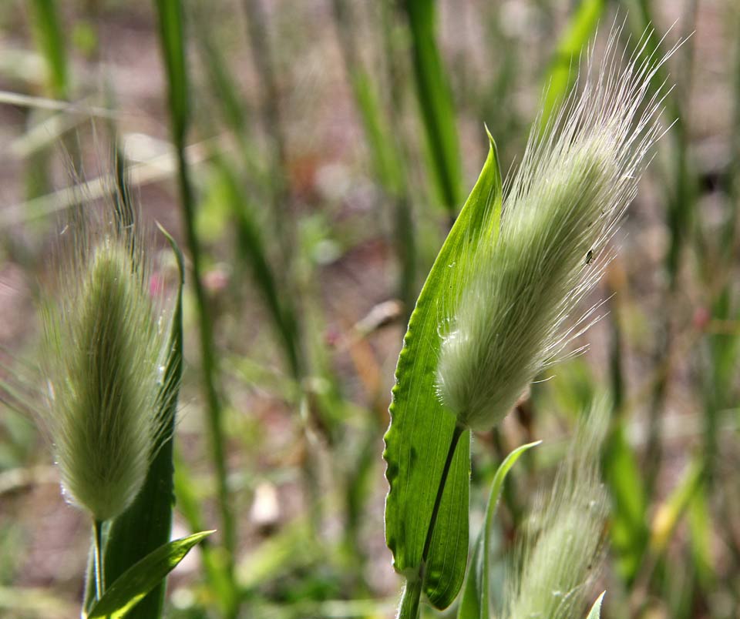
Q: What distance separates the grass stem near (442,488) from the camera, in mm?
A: 123 millimeters
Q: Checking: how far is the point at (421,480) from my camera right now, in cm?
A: 13.3 centimeters
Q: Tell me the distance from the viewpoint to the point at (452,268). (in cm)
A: 12.7 centimeters
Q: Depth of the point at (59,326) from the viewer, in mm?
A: 129 millimeters
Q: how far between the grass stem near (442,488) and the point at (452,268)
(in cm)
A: 2.3 centimeters
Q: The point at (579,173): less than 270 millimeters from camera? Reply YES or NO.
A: YES
